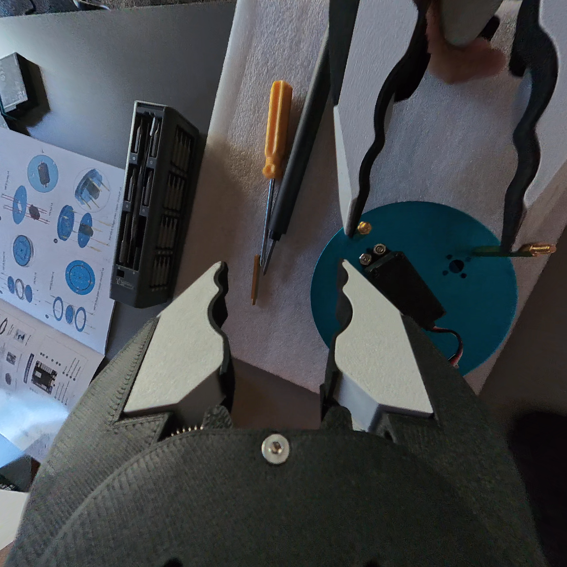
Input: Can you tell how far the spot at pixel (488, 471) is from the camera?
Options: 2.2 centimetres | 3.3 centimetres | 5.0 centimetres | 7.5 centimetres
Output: 5.0 centimetres
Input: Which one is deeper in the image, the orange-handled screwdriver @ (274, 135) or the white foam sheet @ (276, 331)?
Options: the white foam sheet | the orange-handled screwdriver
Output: the white foam sheet
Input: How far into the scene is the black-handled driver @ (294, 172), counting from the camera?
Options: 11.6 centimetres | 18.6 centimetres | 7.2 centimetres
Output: 18.6 centimetres
